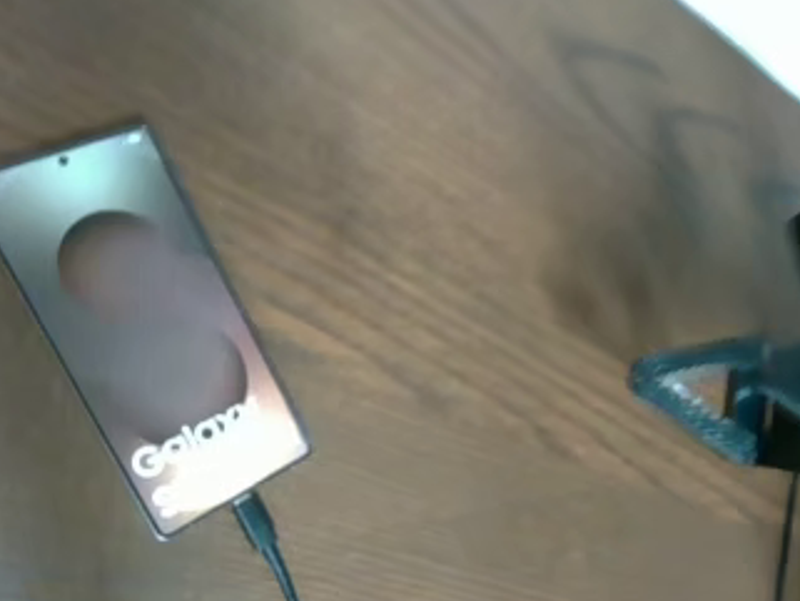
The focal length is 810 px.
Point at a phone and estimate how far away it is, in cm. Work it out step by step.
Position in the image: (95, 235)
Endpoints: (53, 151), (240, 495)
Size in pixels = sqrt((240 - 53)**2 + (495 - 151)**2) = 392 px
Actual size ~ 16.2 cm
Depth = focal length * actual size / size in pixels = 810 * 16.2 / 392 = 33.5 cm
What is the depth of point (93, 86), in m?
0.345
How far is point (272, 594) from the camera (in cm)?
37.1
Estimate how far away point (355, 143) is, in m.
0.418
